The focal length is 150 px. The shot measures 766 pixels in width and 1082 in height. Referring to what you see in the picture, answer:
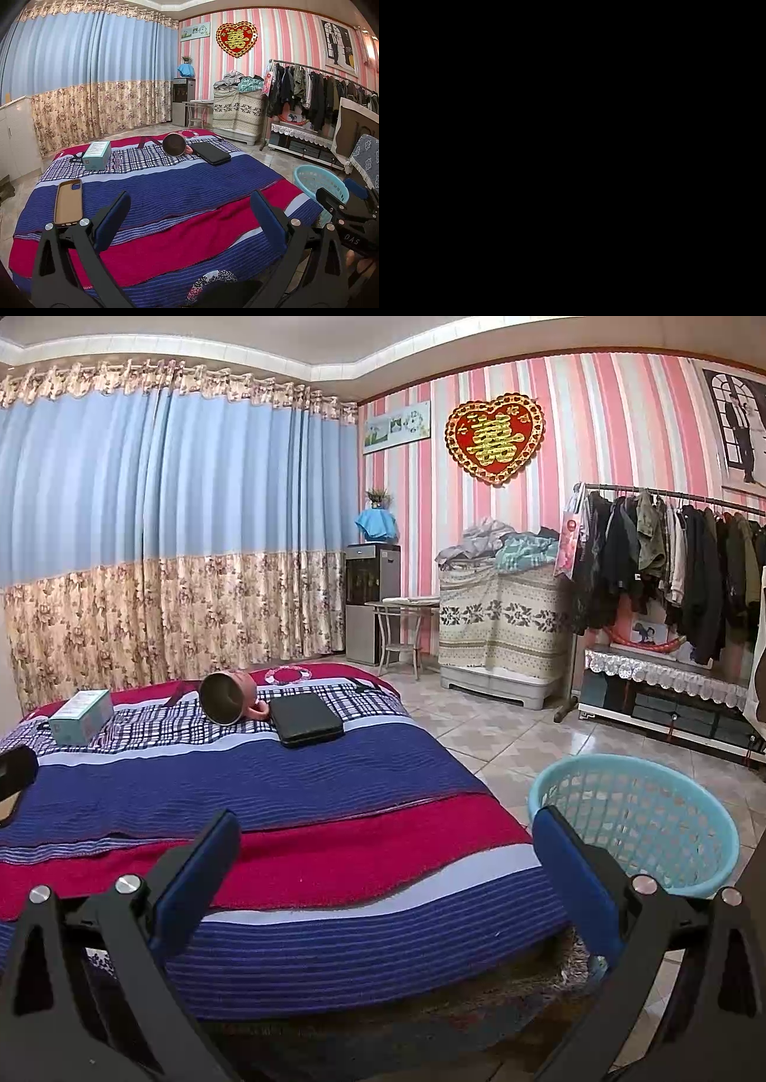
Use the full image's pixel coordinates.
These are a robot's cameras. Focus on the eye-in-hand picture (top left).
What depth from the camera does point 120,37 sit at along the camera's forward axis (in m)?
1.771

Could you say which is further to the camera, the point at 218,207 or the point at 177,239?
the point at 218,207

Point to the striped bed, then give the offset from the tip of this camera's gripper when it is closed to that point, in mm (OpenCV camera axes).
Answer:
(166, 189), offset (-53, 54, 192)

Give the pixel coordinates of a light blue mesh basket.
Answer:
[320,181]

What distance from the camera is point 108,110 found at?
7.099ft

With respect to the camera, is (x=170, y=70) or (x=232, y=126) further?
(x=170, y=70)

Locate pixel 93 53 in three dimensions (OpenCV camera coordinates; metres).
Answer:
(-1.507, -1.536, 1.557)

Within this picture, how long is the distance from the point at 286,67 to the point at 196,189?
2129 mm

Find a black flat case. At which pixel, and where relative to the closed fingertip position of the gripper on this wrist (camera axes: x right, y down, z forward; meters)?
(210, 153), offset (0.069, -0.026, 0.347)

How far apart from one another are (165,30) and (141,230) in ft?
11.562

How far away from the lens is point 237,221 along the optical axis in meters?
0.241

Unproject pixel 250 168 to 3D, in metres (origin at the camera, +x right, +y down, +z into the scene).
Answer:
(0.184, 0.054, 0.418)

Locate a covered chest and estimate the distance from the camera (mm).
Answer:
[237,113], 2064 mm

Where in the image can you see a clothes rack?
[320, 99]

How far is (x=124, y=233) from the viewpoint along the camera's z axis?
202 mm

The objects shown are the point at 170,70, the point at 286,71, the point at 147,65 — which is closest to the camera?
the point at 286,71

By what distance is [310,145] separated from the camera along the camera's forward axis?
154.5 centimetres

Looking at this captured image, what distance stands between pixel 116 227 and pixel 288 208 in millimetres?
338

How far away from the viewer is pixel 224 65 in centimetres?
237.7

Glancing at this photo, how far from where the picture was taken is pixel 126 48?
6.430ft

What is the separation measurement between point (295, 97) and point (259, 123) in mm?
709

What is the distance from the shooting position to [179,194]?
12.14 inches

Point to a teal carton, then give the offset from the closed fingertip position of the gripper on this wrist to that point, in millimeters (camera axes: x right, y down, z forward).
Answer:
(96, 155), offset (-269, -21, 234)
